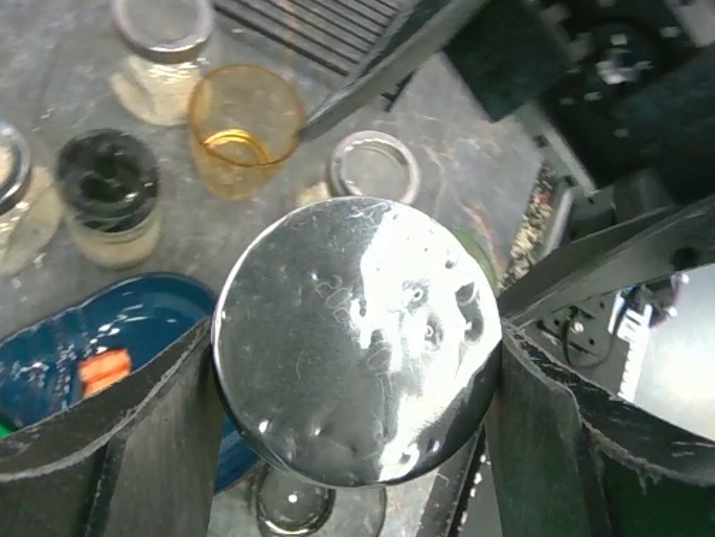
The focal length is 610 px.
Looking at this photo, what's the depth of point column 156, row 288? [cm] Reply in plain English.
I'd estimate 44.3 cm.
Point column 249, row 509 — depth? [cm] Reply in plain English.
Estimated at 45.0 cm.
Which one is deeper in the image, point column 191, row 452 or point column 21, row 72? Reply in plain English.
Point column 21, row 72 sits farther back.
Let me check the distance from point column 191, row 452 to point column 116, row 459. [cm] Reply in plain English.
That's roughly 3.1 cm.
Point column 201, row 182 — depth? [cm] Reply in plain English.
Somewhere near 49.9 cm.
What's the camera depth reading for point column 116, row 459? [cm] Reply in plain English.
Approximately 7.1 cm.
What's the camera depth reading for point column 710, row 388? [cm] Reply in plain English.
Roughly 60.7 cm from the viewpoint.
